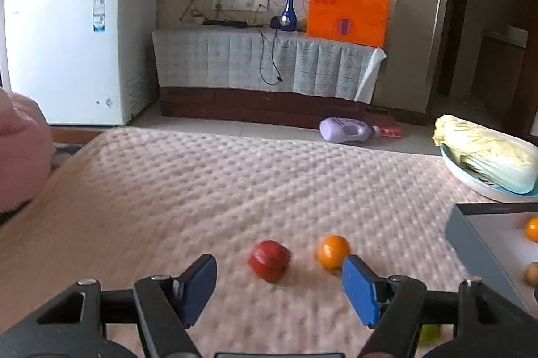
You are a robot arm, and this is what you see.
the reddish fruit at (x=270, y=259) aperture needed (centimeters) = 3.4
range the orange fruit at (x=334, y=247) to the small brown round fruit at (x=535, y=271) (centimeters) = 22.5
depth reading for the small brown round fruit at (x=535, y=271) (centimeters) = 26.6
